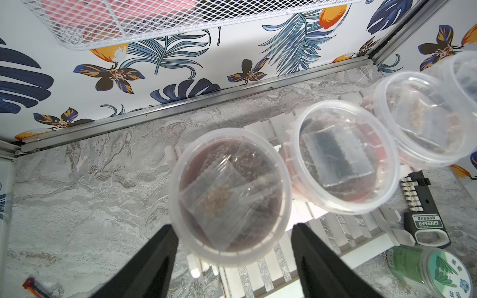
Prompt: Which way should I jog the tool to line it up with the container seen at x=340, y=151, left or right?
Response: Right, judging by the image.

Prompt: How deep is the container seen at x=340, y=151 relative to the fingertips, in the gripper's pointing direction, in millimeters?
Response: 31mm forward.

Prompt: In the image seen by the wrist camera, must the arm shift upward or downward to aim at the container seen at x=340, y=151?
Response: Up, as the camera sees it.

